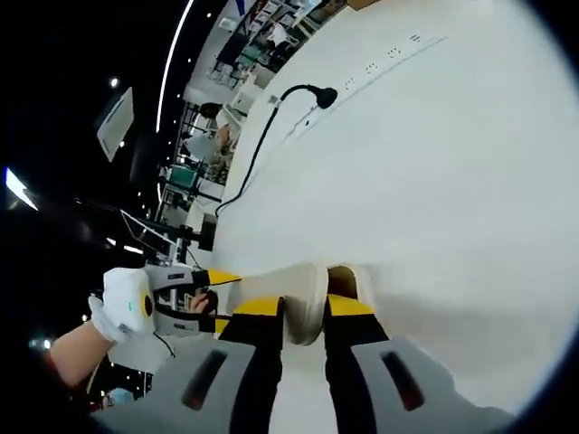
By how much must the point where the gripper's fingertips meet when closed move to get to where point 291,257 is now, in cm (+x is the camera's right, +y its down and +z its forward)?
(-2.1, 0.2, 10.2)

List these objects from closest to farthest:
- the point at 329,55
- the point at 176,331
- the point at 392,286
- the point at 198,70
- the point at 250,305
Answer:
1. the point at 250,305
2. the point at 392,286
3. the point at 176,331
4. the point at 329,55
5. the point at 198,70

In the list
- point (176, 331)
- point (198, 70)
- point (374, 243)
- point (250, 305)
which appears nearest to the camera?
point (250, 305)

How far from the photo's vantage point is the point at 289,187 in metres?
0.285

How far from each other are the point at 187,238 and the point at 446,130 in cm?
79.4

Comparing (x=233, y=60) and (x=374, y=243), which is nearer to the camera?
(x=374, y=243)

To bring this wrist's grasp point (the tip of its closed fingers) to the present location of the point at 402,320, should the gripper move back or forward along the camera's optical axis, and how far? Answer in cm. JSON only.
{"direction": "back", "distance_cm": 2.3}

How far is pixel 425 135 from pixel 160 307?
34.4cm

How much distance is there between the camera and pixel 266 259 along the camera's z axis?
0.910 ft

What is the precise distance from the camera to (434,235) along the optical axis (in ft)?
0.350

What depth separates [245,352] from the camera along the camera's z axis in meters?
0.054

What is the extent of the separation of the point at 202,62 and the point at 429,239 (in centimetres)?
648.1

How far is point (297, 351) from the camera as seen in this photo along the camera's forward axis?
0.553 feet

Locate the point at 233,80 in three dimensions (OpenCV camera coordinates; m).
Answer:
(-1.964, -3.856, 4.483)

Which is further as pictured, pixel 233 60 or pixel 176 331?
pixel 233 60

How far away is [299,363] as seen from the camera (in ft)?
0.520

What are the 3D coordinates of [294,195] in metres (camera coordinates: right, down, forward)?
(-0.008, -0.020, 0.265)

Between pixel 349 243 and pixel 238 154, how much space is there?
25.03 inches

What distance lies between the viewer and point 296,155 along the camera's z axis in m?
0.298

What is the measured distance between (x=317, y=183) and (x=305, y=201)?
0.088 feet

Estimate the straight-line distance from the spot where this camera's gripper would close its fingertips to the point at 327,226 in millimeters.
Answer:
80

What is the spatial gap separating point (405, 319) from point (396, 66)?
0.881 ft

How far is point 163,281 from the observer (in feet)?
0.591

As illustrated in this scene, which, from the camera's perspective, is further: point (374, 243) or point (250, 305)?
point (374, 243)

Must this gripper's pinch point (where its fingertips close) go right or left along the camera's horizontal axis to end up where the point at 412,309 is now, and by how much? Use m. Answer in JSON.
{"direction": "right", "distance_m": 0.066}

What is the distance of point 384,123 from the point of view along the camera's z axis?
16.8cm

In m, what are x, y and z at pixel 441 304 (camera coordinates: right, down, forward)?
(0.091, 0.061, 0.087)
